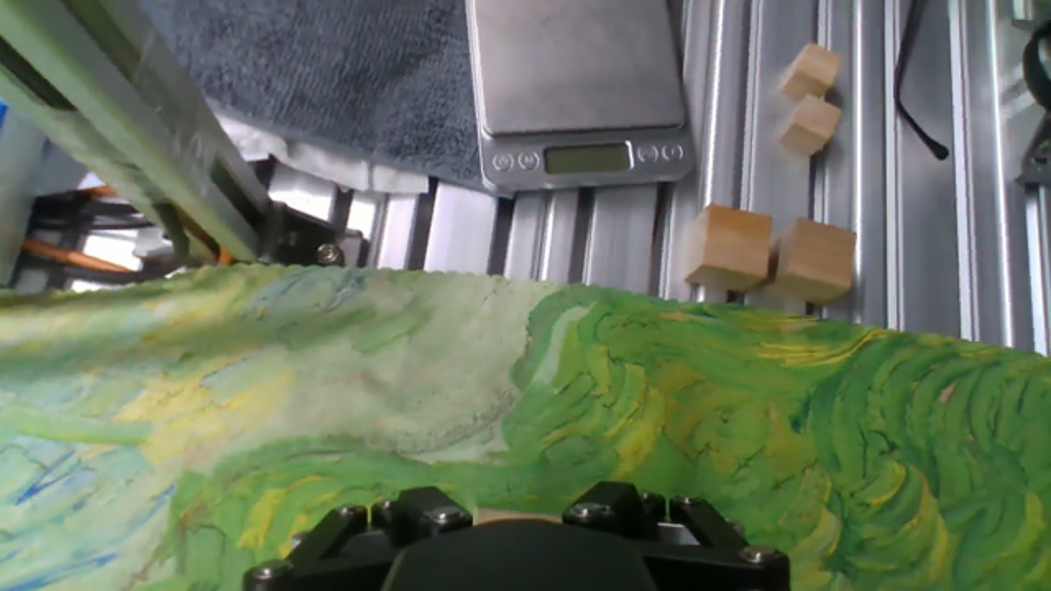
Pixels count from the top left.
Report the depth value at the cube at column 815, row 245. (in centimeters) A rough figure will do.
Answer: 35 centimeters.
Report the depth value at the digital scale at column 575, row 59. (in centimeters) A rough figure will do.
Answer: 37 centimeters.
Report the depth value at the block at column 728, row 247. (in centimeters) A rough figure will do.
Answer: 35 centimeters.
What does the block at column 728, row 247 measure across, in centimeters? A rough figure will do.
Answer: 4 centimeters.
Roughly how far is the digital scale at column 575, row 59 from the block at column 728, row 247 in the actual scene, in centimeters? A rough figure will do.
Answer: 12 centimeters.
